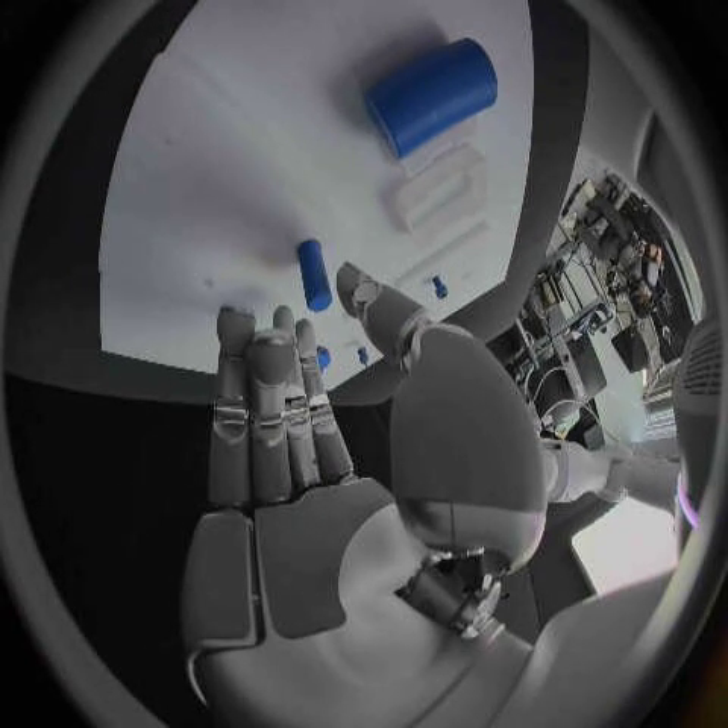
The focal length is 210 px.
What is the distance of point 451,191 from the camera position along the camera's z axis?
130 millimetres

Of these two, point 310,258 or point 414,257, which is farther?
point 414,257

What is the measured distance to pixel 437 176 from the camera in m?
0.11

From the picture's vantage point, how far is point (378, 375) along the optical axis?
0.49 metres

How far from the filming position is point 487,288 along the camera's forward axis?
11.34 inches

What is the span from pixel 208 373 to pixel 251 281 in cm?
14.9

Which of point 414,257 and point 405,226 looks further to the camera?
point 414,257

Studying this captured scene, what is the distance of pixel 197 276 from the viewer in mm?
117

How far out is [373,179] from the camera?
11.2cm

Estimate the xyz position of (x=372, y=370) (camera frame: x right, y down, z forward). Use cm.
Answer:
(3.2, 1.3, 44.6)

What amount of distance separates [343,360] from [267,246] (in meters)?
0.22

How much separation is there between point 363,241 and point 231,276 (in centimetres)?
10.6

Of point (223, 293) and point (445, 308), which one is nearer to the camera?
point (223, 293)

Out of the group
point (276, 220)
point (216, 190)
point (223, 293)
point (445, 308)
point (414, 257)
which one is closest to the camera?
point (216, 190)

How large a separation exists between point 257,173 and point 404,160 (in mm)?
86

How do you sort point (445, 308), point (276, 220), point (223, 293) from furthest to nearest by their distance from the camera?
point (445, 308) > point (223, 293) > point (276, 220)

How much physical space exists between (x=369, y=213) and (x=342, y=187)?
0.03 metres

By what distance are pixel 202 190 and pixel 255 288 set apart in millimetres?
80

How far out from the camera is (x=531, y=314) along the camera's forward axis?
1054mm

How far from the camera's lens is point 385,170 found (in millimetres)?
109

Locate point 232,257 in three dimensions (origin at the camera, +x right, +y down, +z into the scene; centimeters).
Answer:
(-8.8, -6.0, 12.0)

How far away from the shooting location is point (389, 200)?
0.421 ft

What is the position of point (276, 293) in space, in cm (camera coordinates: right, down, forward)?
(-7.0, -4.9, 16.5)
